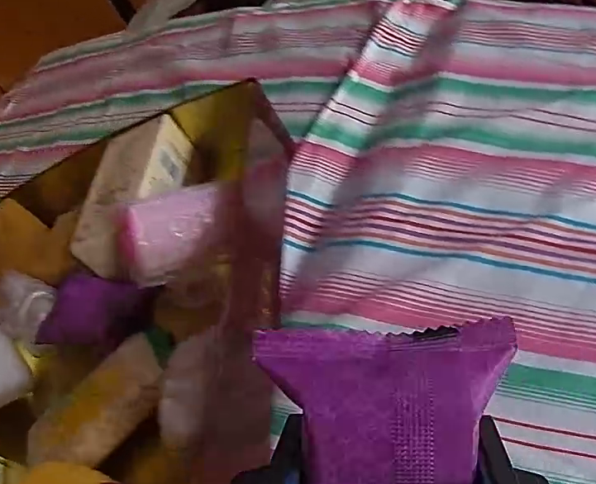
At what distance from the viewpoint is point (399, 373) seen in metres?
0.100

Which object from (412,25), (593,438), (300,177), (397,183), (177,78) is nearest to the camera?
(593,438)

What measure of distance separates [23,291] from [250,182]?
0.585 feet

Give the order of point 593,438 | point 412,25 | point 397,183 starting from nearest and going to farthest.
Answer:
point 593,438 < point 397,183 < point 412,25

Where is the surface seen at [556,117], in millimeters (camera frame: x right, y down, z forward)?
(145, -75, 259)

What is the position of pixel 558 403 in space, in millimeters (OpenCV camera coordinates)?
(102, 63, 174)

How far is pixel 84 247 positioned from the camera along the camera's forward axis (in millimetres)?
283

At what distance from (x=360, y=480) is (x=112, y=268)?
235mm

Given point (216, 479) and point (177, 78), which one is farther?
point (177, 78)

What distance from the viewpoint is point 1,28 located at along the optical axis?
938 millimetres

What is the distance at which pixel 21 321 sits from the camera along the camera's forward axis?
11.53 inches

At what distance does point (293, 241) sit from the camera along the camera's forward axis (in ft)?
0.943

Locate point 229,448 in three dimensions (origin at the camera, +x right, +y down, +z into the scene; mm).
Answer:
(-27, 74, 175)

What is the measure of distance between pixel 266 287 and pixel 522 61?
223 millimetres

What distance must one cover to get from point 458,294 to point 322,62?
233 millimetres

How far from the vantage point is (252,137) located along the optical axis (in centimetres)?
26.4

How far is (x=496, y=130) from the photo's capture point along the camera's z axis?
0.268 metres

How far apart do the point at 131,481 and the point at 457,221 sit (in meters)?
0.212

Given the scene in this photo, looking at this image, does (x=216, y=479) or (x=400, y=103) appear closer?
(x=216, y=479)

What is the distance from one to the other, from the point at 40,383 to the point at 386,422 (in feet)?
0.948

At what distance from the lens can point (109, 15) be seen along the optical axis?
1.183 m

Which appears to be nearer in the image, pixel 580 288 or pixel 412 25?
pixel 580 288

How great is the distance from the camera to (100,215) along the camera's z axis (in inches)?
11.25
